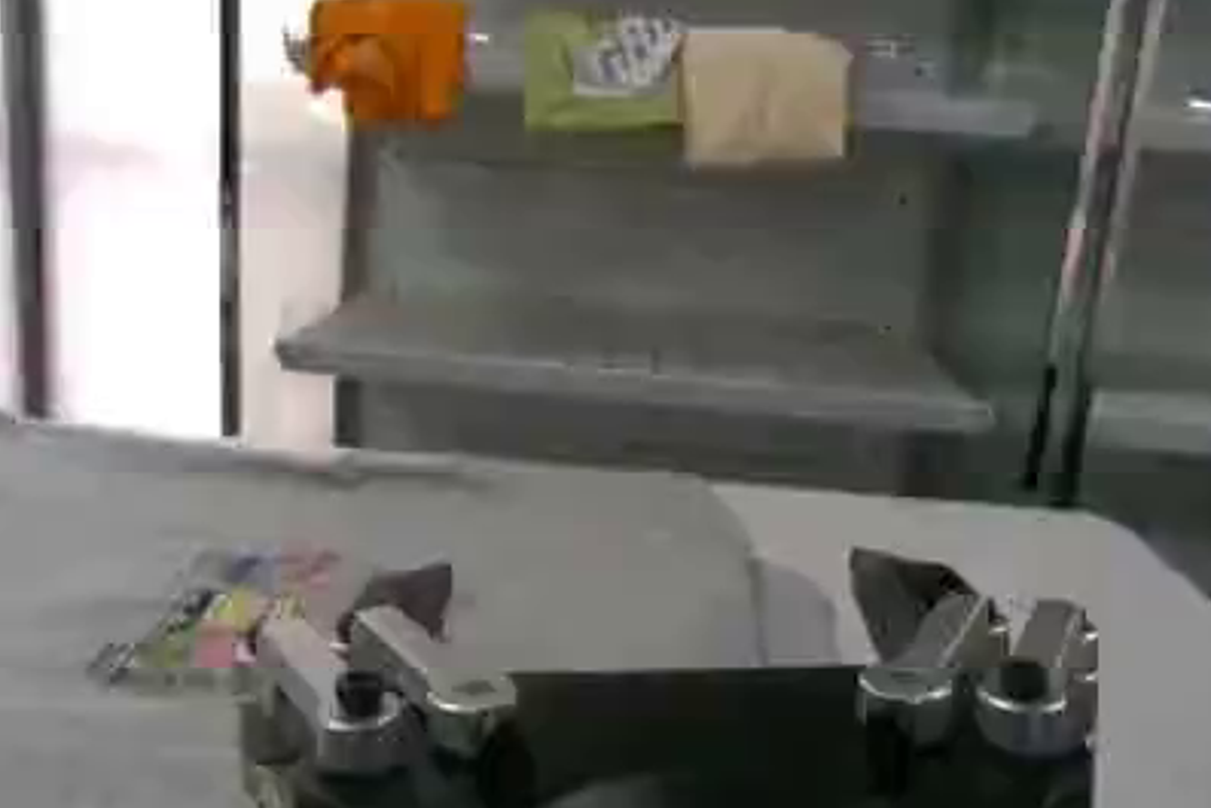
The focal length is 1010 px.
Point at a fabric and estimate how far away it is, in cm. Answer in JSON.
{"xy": [761, 74], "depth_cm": 117.9}
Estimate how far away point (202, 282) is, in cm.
187.6
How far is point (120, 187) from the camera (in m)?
1.853
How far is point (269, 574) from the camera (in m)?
0.531
